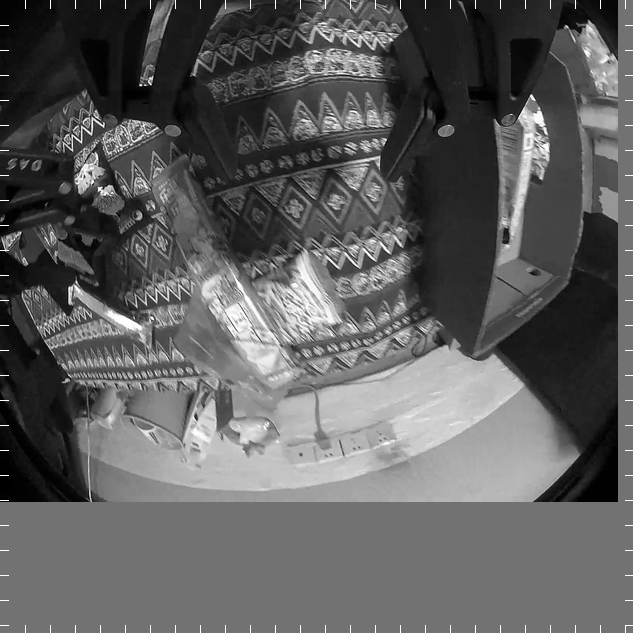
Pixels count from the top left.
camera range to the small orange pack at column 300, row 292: 20.5 centimeters
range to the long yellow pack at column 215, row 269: 17.9 centimeters
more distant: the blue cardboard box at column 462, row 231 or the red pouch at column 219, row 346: The red pouch
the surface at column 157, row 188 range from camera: 17.4 centimeters
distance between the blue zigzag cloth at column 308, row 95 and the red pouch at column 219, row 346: 24.9 centimeters
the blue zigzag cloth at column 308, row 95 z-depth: 17.1 centimeters
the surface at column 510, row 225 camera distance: 20.1 centimeters
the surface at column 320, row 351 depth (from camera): 26.1 centimeters
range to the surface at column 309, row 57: 15.5 centimeters
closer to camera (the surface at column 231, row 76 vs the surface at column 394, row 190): The surface at column 231, row 76
